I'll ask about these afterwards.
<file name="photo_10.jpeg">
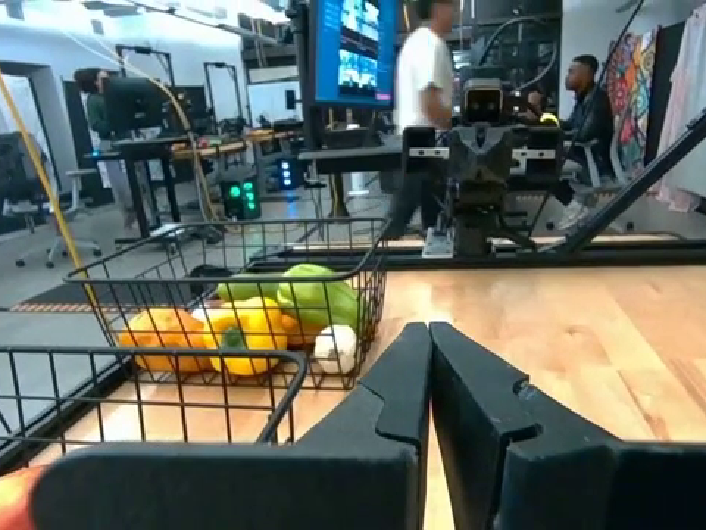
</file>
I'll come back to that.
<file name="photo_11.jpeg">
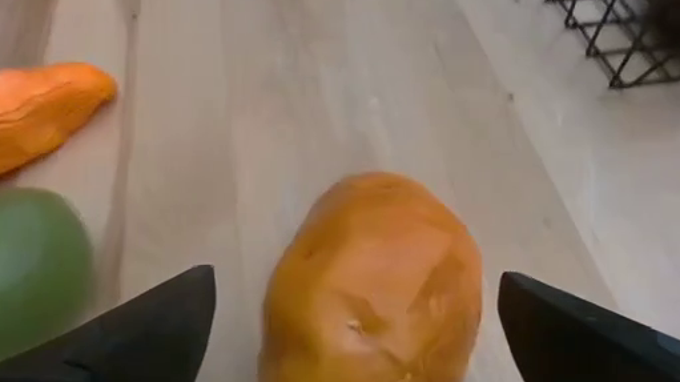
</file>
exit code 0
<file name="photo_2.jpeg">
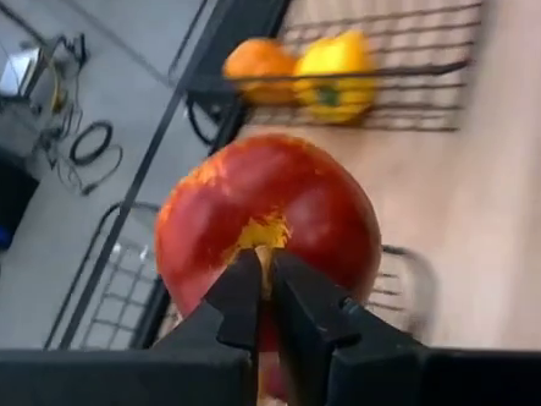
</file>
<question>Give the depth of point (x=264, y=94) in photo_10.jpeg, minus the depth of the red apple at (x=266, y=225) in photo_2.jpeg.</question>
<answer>5.73 m.</answer>
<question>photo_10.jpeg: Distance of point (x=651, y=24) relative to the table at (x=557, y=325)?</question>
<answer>About 6.49 m.</answer>
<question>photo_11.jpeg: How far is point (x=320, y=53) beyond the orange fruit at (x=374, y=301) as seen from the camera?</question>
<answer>About 0.13 m.</answer>
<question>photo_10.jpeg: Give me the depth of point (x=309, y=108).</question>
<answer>About 1.35 m.</answer>
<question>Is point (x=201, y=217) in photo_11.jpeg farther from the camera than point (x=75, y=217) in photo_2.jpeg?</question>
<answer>No.</answer>
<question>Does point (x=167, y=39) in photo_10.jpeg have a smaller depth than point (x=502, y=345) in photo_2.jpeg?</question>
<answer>No.</answer>
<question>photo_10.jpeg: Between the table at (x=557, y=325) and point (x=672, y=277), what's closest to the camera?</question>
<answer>The table at (x=557, y=325).</answer>
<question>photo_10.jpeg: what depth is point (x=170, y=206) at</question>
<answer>About 5.15 m.</answer>
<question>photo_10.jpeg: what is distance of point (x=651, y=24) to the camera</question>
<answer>About 5.33 m.</answer>
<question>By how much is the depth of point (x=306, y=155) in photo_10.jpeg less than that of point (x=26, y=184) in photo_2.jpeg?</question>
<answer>0.73 m.</answer>
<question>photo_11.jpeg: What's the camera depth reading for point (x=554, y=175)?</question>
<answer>About 0.20 m.</answer>
